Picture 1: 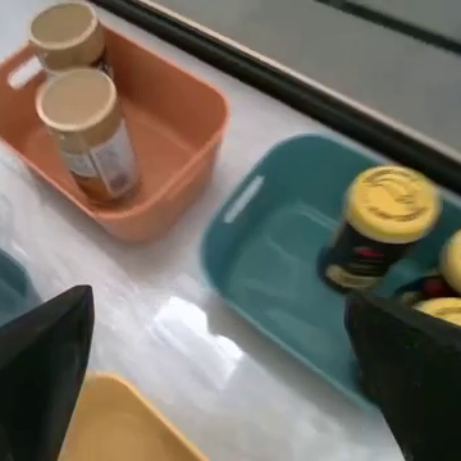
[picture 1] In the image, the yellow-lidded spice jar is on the right.
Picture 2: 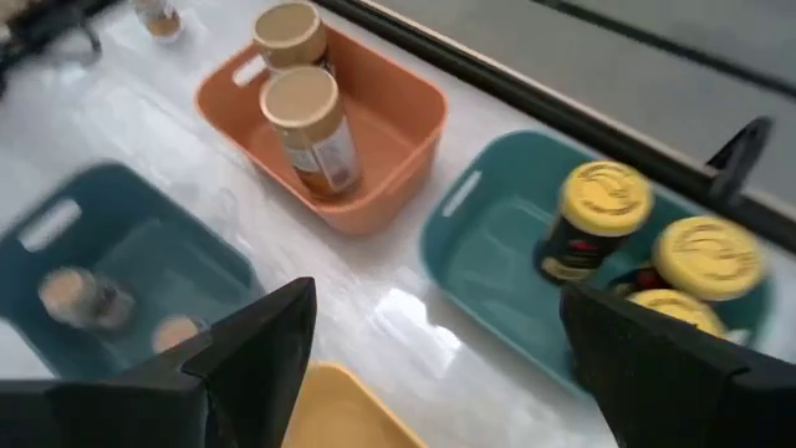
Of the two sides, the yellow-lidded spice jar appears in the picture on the right.
